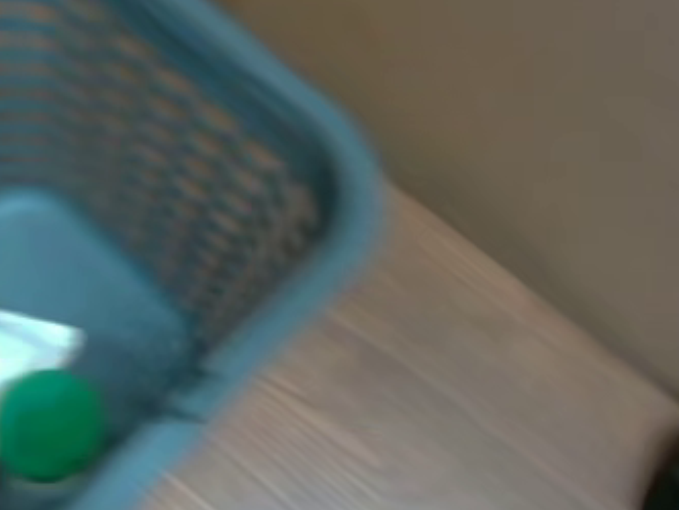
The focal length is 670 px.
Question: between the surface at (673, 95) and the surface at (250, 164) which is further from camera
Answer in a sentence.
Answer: The more distant is the surface at (673, 95).

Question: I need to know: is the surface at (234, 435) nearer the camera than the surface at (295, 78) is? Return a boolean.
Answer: false

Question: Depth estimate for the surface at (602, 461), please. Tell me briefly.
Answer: Approximately 63.9cm.

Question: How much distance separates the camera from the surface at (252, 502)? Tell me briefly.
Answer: 51.1cm.

